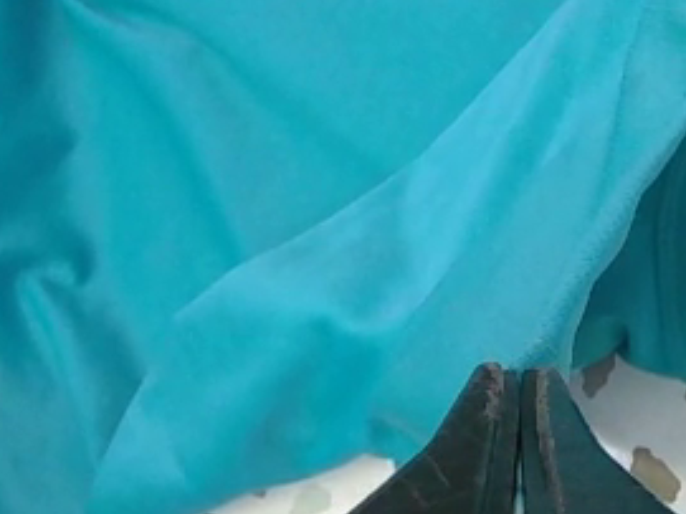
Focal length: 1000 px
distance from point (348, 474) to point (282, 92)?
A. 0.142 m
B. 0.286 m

A.

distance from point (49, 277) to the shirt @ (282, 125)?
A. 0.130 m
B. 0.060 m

A.

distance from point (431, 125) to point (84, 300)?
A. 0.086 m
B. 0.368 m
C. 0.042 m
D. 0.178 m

D.

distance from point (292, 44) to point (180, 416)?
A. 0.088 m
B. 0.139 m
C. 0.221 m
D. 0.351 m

B.

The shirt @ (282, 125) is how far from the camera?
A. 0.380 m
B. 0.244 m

A.

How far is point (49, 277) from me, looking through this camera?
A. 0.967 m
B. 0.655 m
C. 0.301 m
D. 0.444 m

D.

